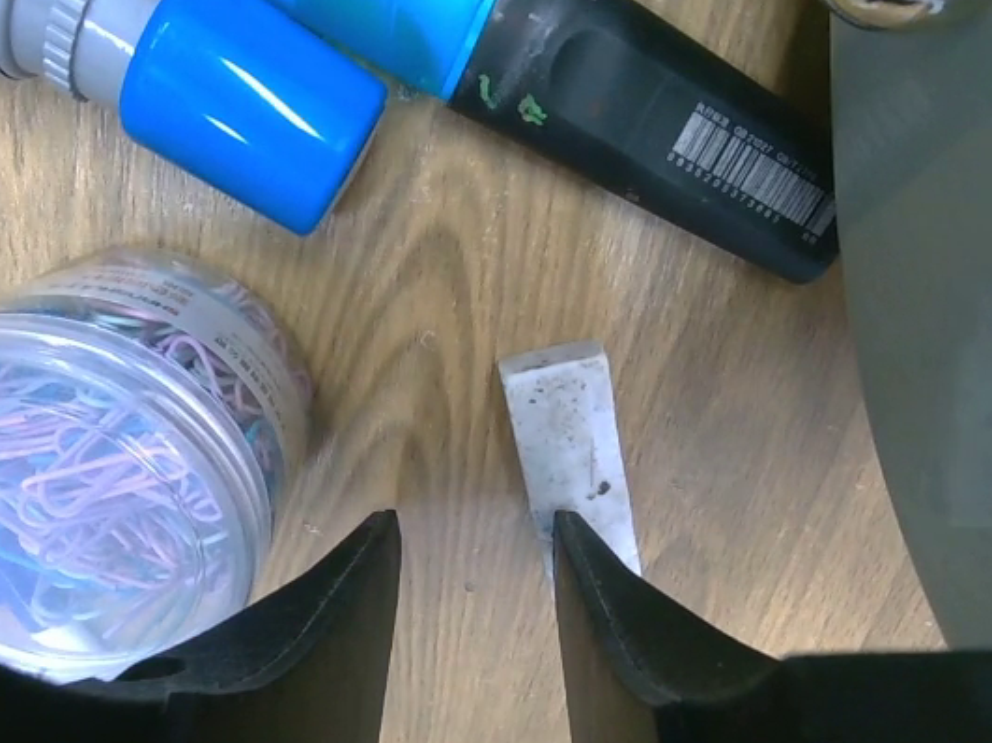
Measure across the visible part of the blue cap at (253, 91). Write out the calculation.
Real size ~ 2.6 cm
Edge pixels: (203, 177), (294, 23)
Size in the image = sqrt((294 - 203)**2 + (177 - 23)**2) = 179 px
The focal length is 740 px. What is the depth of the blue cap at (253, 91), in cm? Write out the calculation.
Depth = focal length * real size / size in the image = 740 * 2.6 / 179 = 10.7 cm
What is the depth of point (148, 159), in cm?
12.7
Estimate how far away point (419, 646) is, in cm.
17.6
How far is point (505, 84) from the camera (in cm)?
11.2
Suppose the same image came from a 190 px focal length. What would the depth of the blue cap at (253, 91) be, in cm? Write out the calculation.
Depth = focal length * real size / size in the image = 190 * 2.6 / 179 = 2.8 cm
